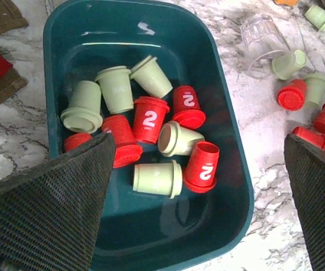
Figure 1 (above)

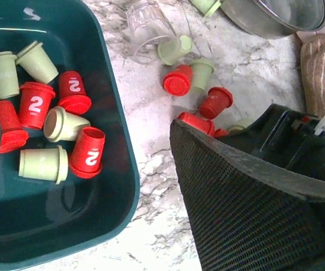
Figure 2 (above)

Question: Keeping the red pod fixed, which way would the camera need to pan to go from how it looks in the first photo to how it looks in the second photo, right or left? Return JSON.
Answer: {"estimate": "right"}

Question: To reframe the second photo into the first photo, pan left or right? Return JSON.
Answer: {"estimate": "left"}

